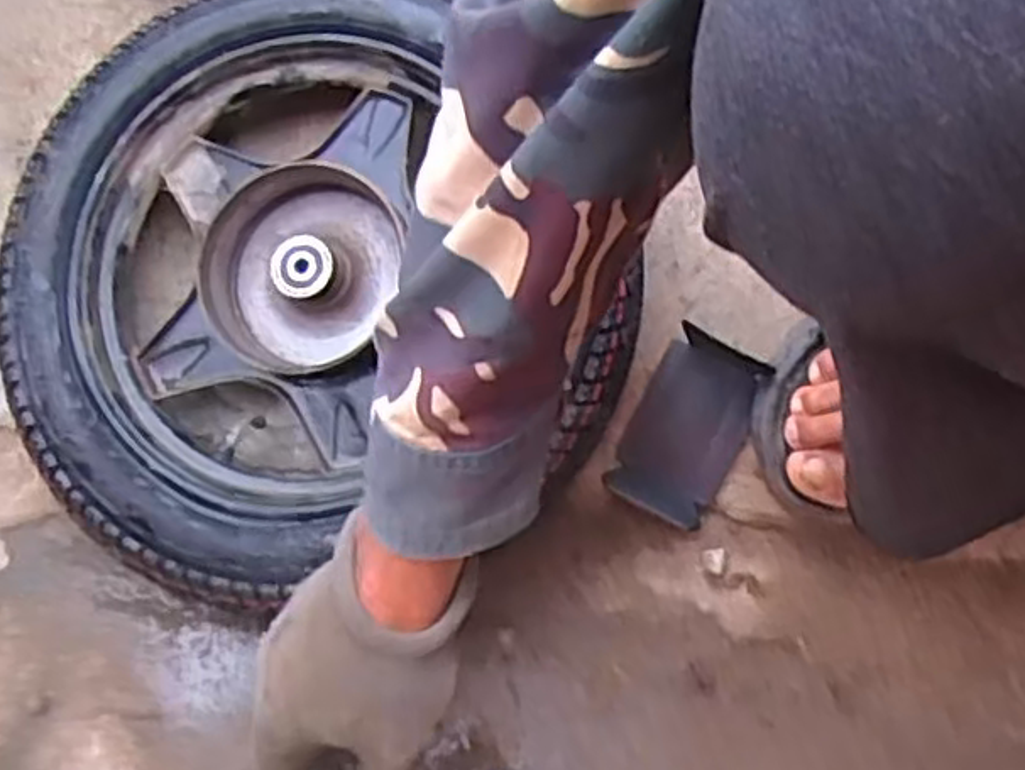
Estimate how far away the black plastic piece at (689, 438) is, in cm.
60.5
